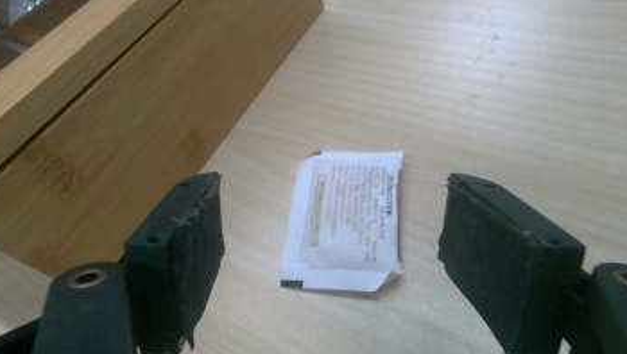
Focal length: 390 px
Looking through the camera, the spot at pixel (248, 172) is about 19.9 centimeters away.
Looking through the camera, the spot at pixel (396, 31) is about 24.5 centimeters away.
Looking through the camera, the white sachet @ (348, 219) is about 16.8 centimeters away.
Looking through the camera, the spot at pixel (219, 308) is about 16.1 centimeters away.
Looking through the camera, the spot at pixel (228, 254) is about 17.4 centimeters away.
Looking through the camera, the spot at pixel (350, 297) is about 15.5 centimeters away.
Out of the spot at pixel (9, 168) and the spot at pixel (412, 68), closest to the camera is the spot at pixel (9, 168).
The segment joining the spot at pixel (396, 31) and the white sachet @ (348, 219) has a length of 13.9 centimeters.
